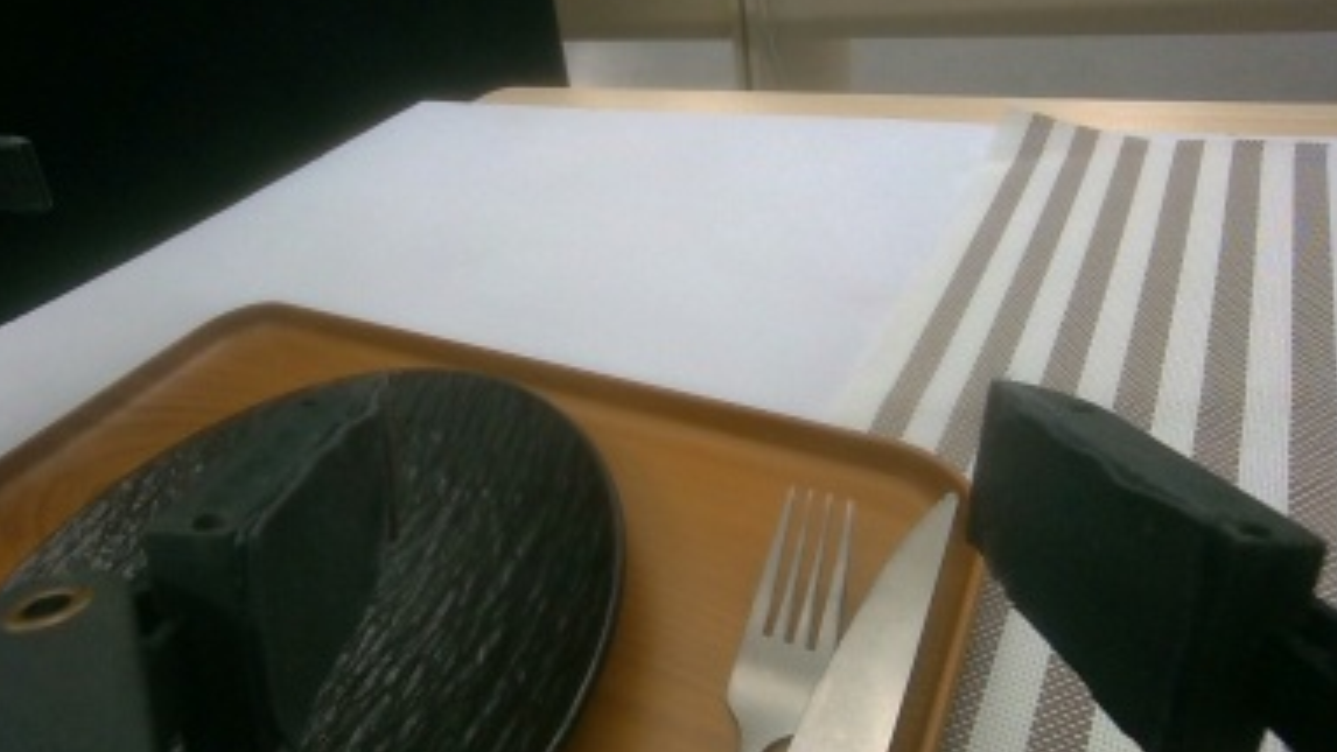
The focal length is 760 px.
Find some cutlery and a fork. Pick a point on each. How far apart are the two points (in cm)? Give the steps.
Cutlery: at (778, 676), depth ≈ 19.3 cm
Fork: at (782, 617), depth ≈ 20.4 cm
Difference across the image ≈ 1.2 cm
Depth difference = 20.4 - 19.3 = 1.1 cm
Total distance = sqrt(difference across the image^2 + depth difference^2) = sqrt(1.2^2 + 1.1^2) = 1.6 cm
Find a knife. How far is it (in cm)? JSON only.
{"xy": [873, 641], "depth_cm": 19.1}
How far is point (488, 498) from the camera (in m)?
0.25
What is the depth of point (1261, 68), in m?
1.13
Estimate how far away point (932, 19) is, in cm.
140.6
